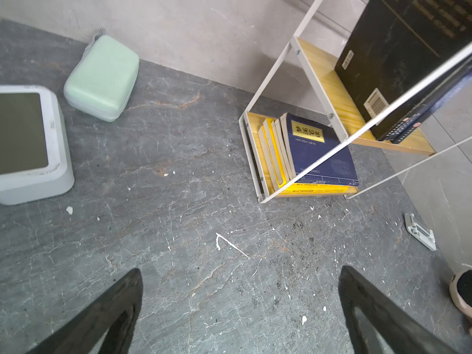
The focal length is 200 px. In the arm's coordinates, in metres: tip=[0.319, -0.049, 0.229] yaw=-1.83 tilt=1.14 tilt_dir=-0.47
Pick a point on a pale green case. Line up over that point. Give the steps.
Pale green case: pixel (101, 77)
Going straight down, the gripper lands at: (170, 309)
Error right in the picture ≈ -0.173 m
Error up in the picture ≈ 0.287 m
Picture right, in the arm's axes = (cos(yaw), sin(yaw)) = (cos(-1.83), sin(-1.83)) = (-0.256, -0.967)
Picture up, in the arm's axes = (-sin(yaw), cos(yaw)) = (0.967, -0.256)
Move = error right × picture right + error up × picture up = -0.173 × (-0.256, -0.967) + 0.287 × (0.967, -0.256) = (0.322, 0.094) m
New position = tip + move = (0.319, -0.049) + (0.322, 0.094) = (0.641, 0.045) m
Length of the move = √(0.322² + 0.094²) = 0.335 m
Already lined up (within 0.02 m)? 0.335 ≥ 0.02, so no
